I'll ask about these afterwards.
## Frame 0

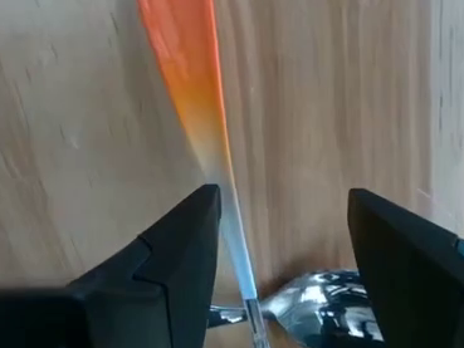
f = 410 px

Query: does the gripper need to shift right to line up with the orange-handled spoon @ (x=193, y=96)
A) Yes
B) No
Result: B) No
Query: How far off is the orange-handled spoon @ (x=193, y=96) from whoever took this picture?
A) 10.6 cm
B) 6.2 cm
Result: A) 10.6 cm
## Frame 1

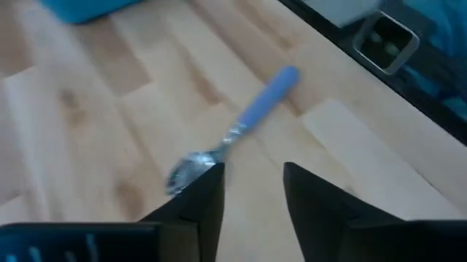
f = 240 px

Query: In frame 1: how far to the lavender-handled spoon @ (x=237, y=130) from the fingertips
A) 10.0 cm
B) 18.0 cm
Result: A) 10.0 cm
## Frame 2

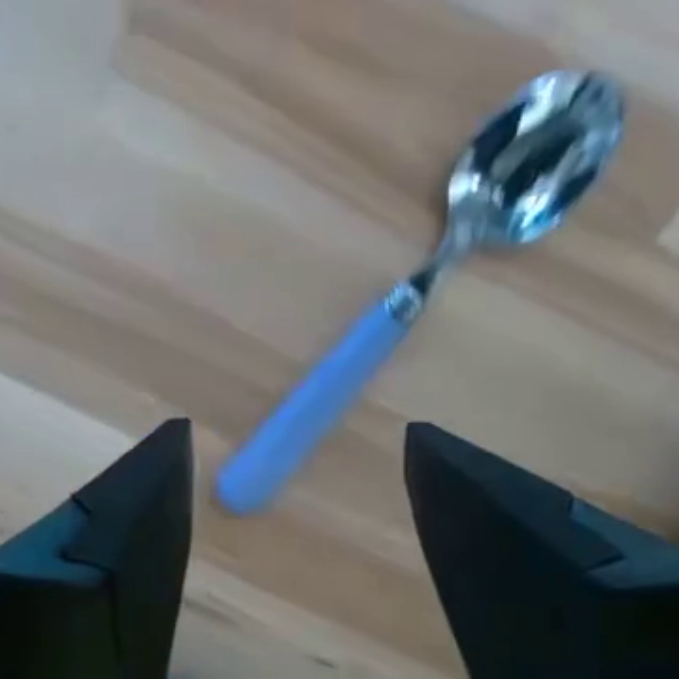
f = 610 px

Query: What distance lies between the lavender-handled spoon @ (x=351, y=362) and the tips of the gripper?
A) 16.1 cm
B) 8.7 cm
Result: B) 8.7 cm
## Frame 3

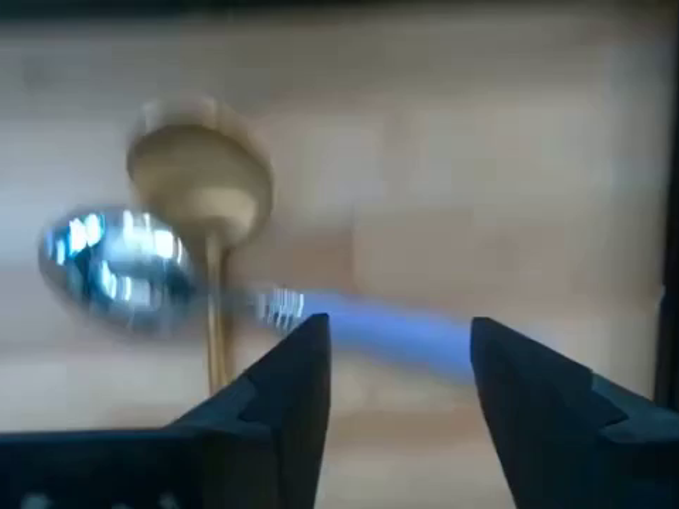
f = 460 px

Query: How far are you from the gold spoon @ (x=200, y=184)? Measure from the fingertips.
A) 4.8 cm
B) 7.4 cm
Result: B) 7.4 cm
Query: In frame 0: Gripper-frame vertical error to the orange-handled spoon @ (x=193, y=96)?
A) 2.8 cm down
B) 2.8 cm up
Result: B) 2.8 cm up
